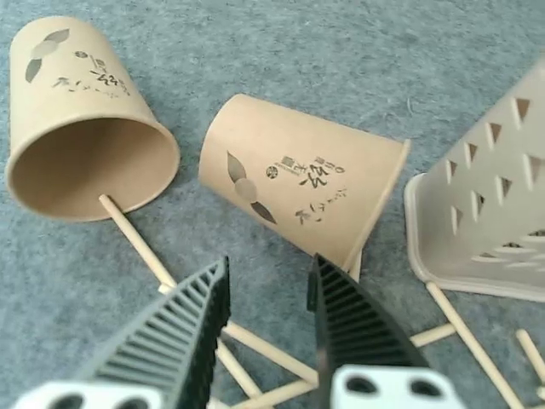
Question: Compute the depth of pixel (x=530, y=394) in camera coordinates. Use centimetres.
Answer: ~19.3 cm

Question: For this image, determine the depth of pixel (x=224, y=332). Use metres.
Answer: ~0.190 m

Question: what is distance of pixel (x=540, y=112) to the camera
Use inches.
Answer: ~5.4 in

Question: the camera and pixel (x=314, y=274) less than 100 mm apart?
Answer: no

